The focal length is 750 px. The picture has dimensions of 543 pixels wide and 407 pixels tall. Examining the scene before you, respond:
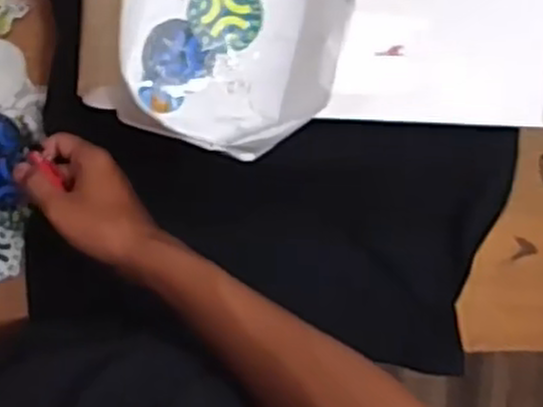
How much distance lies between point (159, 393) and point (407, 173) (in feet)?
1.26

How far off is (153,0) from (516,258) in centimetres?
51.6

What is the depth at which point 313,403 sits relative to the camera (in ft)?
1.55

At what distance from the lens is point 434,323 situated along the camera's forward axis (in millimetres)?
809

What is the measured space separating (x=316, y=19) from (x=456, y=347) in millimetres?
400

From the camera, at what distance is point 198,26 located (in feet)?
1.88

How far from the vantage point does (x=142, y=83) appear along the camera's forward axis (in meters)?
0.56

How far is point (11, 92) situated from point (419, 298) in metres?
0.45

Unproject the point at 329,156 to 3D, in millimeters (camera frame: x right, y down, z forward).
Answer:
(51, -47, 762)

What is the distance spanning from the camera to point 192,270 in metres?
0.53

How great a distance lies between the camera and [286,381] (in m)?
0.48

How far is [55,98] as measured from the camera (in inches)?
25.71

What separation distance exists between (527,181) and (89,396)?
1.915 ft

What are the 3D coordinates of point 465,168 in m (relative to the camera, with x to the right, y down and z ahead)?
(0.176, -0.035, 0.774)

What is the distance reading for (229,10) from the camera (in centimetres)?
57.8

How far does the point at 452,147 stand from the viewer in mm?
764

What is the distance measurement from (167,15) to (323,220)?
0.29 meters

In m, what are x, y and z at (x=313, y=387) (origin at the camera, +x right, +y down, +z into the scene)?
(0.021, 0.110, 0.475)
